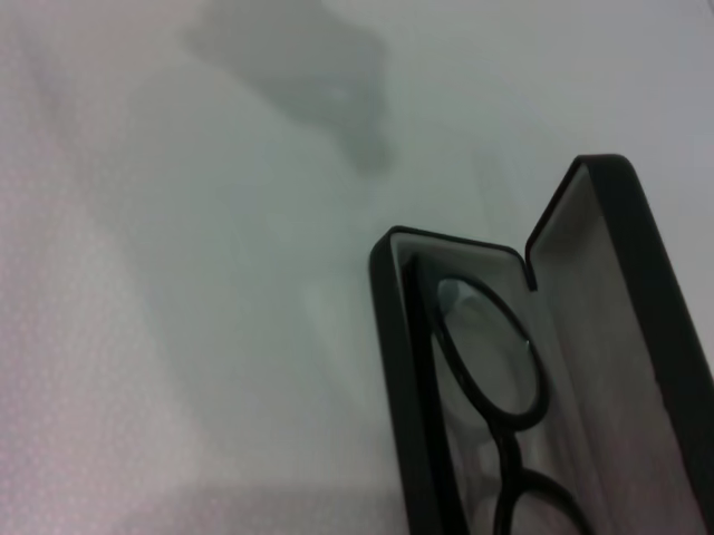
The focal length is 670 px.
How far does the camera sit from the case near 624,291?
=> 7.5 in
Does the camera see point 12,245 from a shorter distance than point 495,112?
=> Yes
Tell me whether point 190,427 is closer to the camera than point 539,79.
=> Yes
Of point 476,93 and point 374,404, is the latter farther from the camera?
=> No
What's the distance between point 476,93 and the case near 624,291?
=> 6.2 in
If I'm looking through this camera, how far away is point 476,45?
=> 13.3 in
